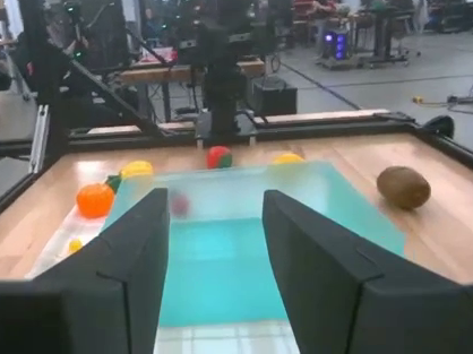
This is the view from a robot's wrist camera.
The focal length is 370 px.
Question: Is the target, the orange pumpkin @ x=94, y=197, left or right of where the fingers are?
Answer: Left

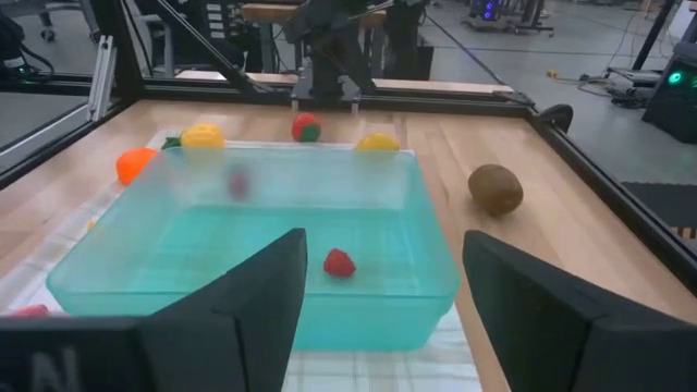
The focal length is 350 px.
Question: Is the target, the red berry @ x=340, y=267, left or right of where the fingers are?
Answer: Left

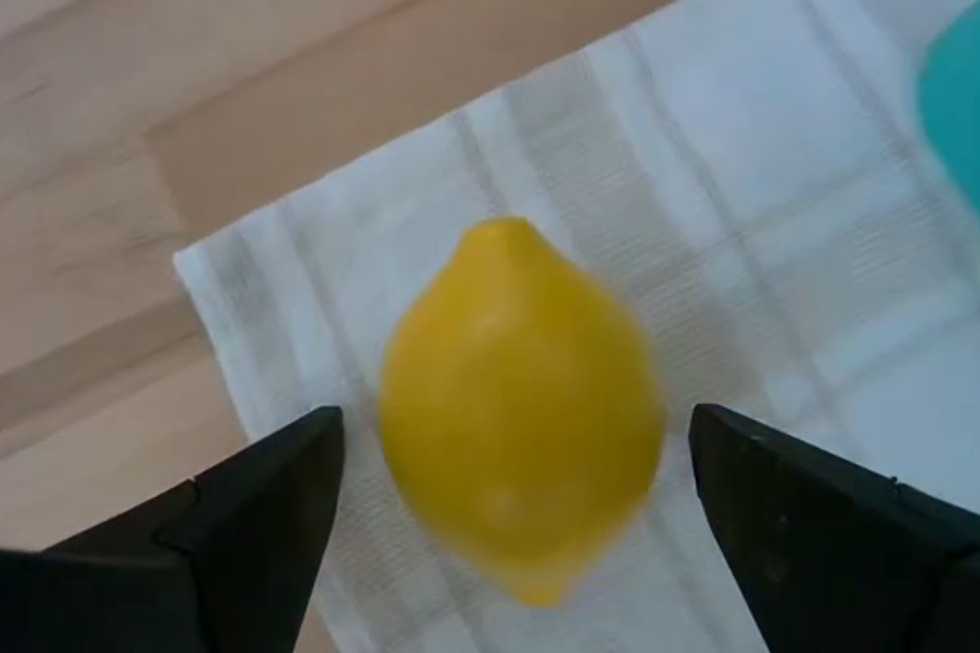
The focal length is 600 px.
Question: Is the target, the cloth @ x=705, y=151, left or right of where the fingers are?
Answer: Right

